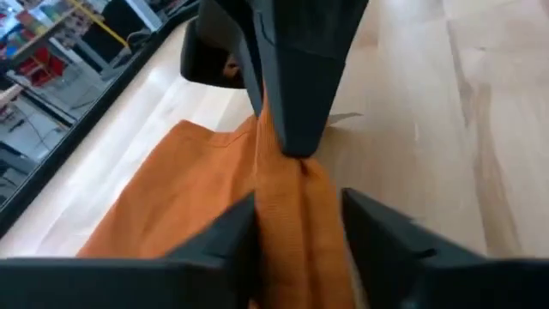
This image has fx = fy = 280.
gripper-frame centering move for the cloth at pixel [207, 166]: Left 65 mm; down 25 mm.
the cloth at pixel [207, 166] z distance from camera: 215 mm.
